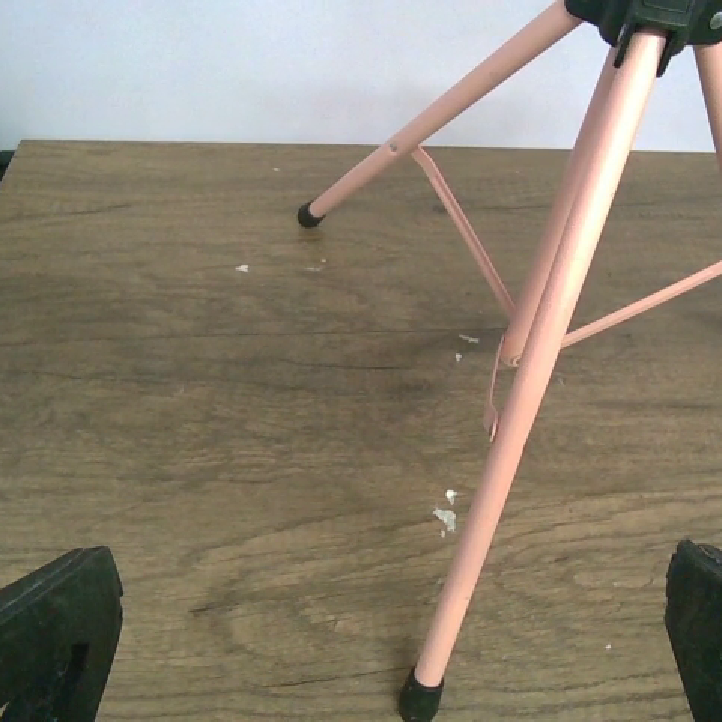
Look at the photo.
Report the distance the tripod feet at 415,698 lies ahead of the fingertips along the gripper's heading. I need it in inches. Leave out the unit. Answer: 4.5
What's the sideways correction so the jaws line up with the tripod feet at 415,698, in inches? Leave out the unit. Use signs: + is right. Answer: 0.5
